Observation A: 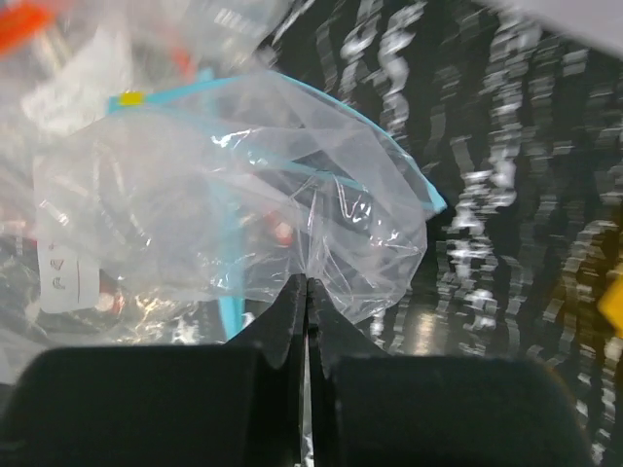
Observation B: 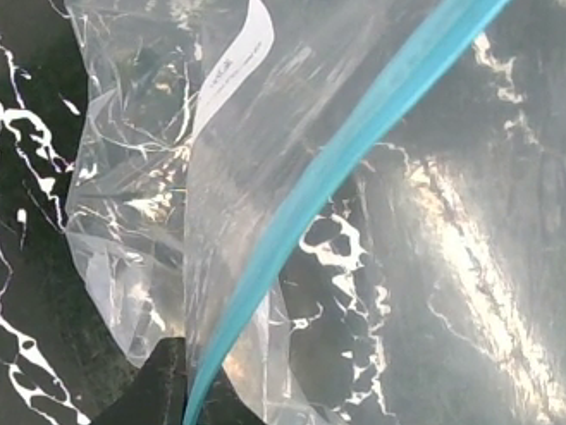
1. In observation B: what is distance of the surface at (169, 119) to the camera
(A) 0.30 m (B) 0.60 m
(A)
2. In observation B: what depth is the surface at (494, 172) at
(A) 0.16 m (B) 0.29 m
(B)
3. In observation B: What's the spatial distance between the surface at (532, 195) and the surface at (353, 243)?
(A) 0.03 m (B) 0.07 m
(B)
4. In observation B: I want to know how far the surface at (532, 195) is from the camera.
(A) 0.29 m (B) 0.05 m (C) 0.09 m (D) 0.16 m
(A)
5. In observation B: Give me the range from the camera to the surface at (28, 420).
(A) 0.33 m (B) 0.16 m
(A)
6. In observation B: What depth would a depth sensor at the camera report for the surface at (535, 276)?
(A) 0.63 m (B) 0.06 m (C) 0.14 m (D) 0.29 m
(D)
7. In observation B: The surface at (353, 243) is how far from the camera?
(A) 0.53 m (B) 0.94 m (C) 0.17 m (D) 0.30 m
(D)
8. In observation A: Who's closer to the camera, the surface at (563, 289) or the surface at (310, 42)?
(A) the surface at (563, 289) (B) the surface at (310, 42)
(B)
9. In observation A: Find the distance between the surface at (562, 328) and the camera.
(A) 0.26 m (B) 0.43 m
(B)
